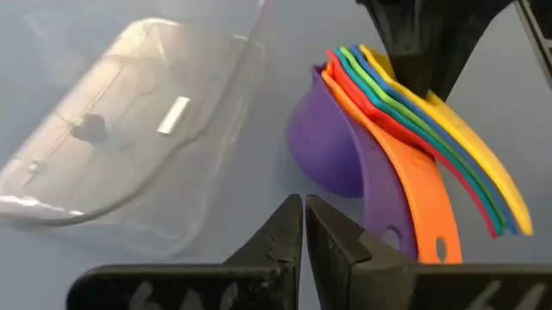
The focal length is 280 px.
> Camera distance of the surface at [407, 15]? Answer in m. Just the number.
0.163
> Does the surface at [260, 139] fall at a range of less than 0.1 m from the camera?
Nope.
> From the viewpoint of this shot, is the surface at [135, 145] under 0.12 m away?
Nope.
